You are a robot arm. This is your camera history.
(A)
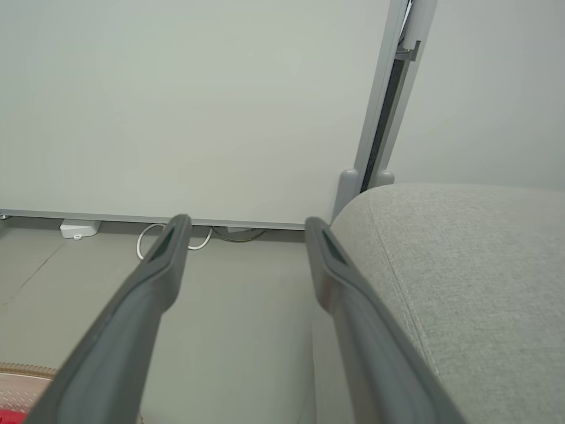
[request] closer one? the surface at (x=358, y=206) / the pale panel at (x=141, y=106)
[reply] The surface at (x=358, y=206) is nearer the lens.
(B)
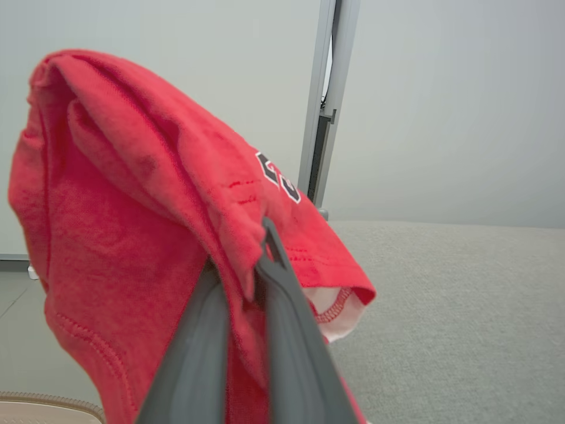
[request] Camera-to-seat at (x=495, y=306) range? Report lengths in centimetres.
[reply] That's 33.3 centimeters.
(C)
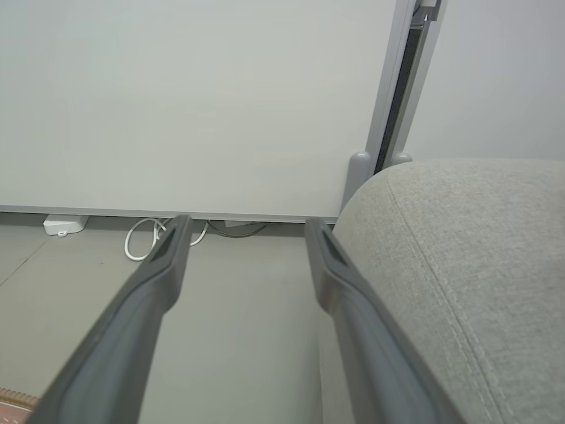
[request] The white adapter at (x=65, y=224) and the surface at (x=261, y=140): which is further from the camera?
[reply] The white adapter at (x=65, y=224) is farther.
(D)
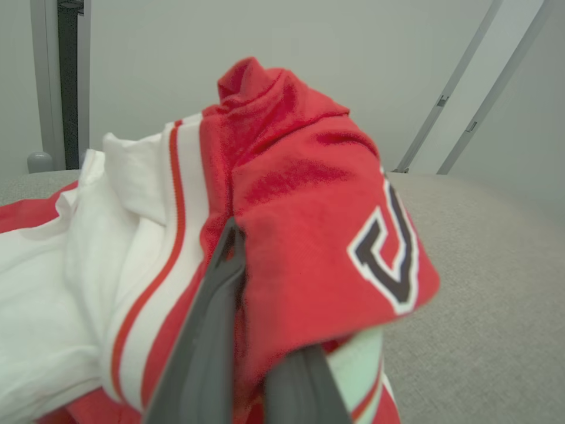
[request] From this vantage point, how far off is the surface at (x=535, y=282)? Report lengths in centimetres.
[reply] Roughly 34.0 centimeters.
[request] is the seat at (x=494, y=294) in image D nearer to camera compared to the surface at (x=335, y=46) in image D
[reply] Yes.
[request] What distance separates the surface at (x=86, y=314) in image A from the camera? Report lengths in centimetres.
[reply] Around 56.2 centimeters.
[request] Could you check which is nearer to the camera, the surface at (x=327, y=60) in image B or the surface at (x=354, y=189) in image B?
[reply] Should be the surface at (x=327, y=60) in image B.
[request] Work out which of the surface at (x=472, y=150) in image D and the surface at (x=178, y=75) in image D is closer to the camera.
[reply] Looks like the surface at (x=178, y=75) in image D.
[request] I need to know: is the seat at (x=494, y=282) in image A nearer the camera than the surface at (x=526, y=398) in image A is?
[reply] No.
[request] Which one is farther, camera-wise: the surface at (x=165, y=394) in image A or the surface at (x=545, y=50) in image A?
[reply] The surface at (x=545, y=50) in image A is farther.
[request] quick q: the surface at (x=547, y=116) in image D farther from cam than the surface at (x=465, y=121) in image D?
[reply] No.
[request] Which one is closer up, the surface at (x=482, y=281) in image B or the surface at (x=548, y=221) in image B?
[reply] It's the surface at (x=482, y=281) in image B.
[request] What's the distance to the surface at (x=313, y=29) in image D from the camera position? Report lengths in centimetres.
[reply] About 60.0 centimeters.
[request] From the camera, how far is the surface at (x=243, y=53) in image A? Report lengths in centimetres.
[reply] The depth is 53.0 centimeters.
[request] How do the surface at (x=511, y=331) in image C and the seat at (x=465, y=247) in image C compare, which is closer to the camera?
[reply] The closer one is the surface at (x=511, y=331) in image C.
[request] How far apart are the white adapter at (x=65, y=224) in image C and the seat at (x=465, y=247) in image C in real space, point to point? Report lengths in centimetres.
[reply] Somewhere around 83.2 centimeters.
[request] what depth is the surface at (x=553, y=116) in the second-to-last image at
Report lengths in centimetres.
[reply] It's roughly 55.7 centimeters from the lens.
